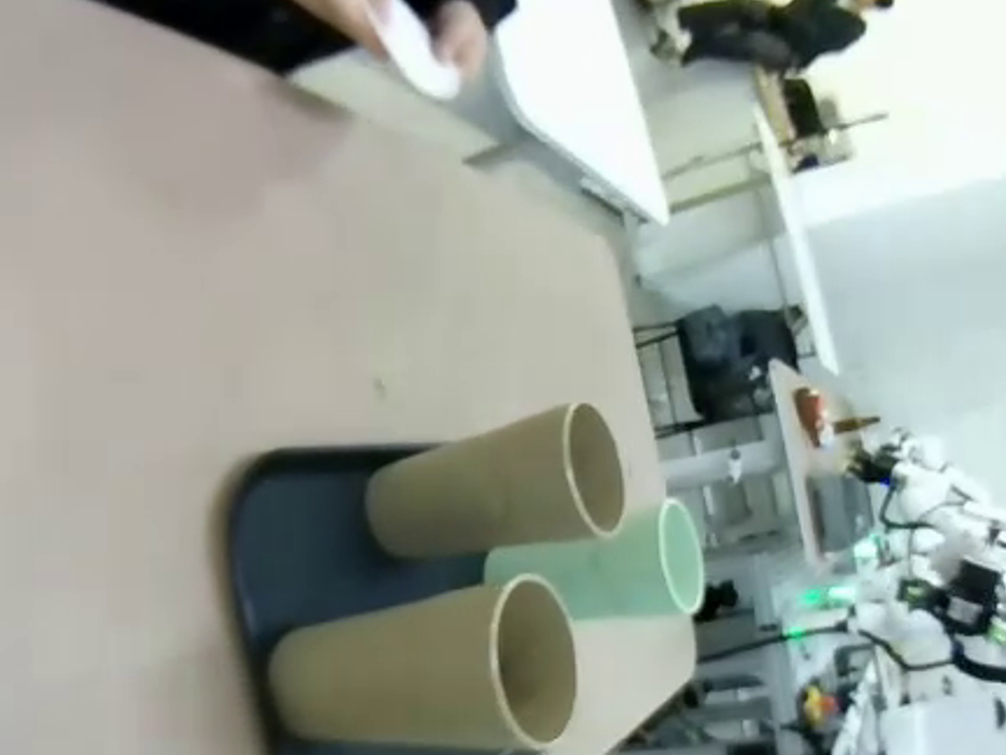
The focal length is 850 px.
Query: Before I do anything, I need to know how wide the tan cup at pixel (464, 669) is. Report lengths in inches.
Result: approx. 3 inches
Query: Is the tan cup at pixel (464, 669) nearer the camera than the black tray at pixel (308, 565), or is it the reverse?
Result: the tan cup
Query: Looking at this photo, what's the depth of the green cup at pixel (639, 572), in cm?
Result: approx. 62 centimetres
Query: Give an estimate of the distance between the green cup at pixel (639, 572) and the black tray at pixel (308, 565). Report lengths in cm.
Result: approx. 24 centimetres
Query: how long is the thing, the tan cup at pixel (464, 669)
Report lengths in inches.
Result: approx. 6 inches
